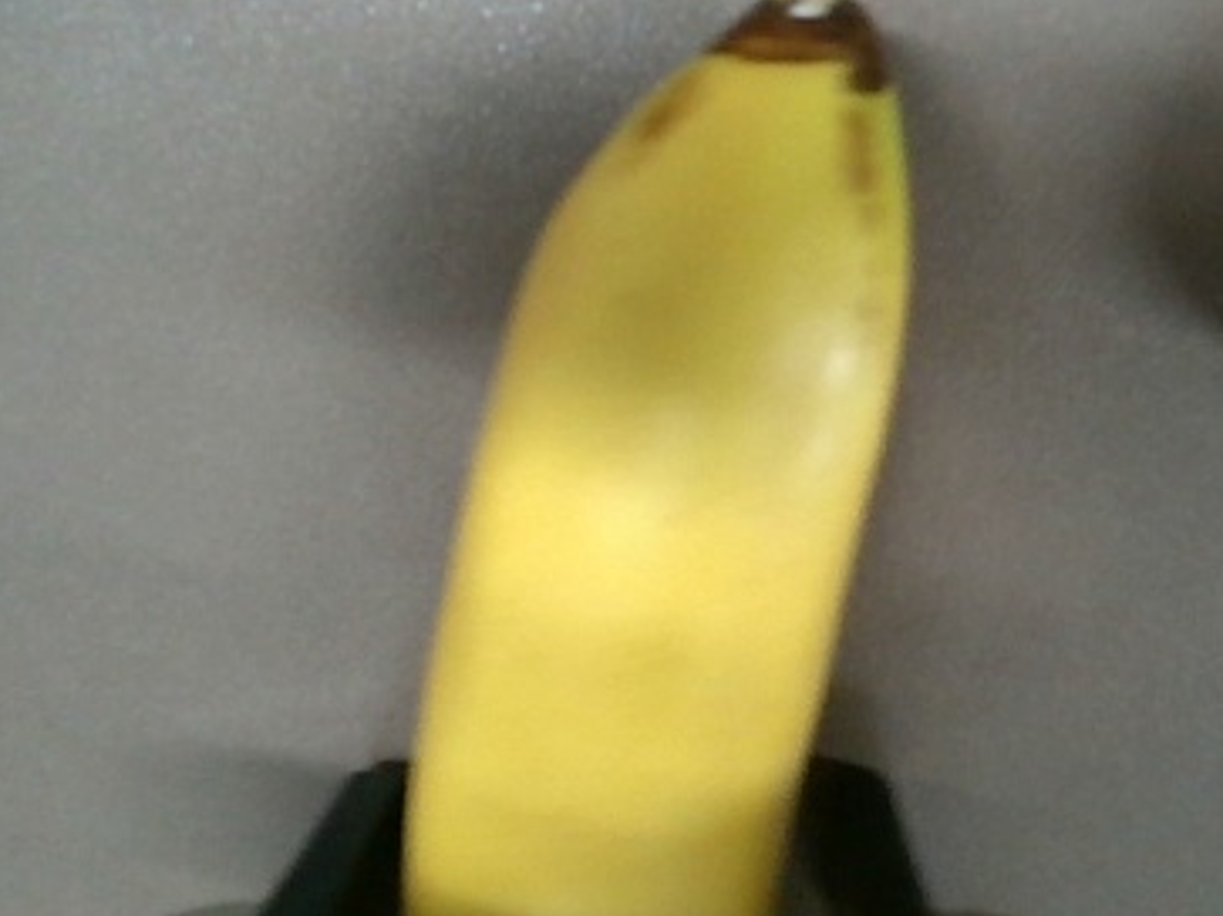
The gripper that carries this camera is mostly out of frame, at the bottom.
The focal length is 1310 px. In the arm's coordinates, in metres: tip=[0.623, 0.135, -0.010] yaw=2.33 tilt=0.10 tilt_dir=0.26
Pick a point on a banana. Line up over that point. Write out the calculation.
Banana: at (668, 489)
Spot straight below the gripper: (616, 888)
Offset right in the picture ≈ 0.011 m
Offset up in the picture ≈ 0.063 m
Picture right, in the arm's axes = (cos(yaw), sin(yaw)) = (cos(2.33), sin(2.33)) = (-0.688, 0.725)
Picture up, in the arm's axes = (-sin(yaw), cos(yaw)) = (-0.725, -0.688)
Move = offset right · picture right + offset up · picture up = 0.011 · (-0.688, 0.725) + 0.063 · (-0.725, -0.688) = (-0.053, -0.035) m
New position = tip + move = (0.623, 0.135) + (-0.053, -0.035) = (0.570, 0.100) m
Distance to move = √((-0.053)² + (-0.035)²) = 0.064 m
Already lined up (within 0.02 m)? 0.064 ≥ 0.02, so no
